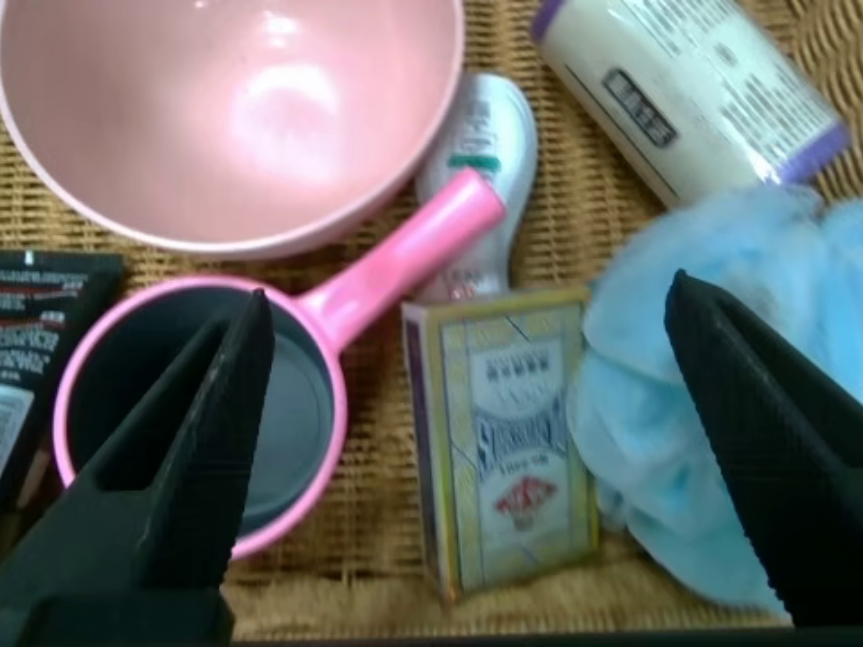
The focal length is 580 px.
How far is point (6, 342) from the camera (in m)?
0.216
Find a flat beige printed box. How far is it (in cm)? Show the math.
Pixel: (515, 441)
Endpoints: (493, 298), (519, 579)
Size in pixels = √((519 - 493)² + (579 - 298)²) = 282 px
Actual size ≈ 9.3 cm
Distance = focal length × actual size / size in pixels = 580 × 9.3 / 282 = 19.1 cm
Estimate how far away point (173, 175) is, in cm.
22.7
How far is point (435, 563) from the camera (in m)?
0.193
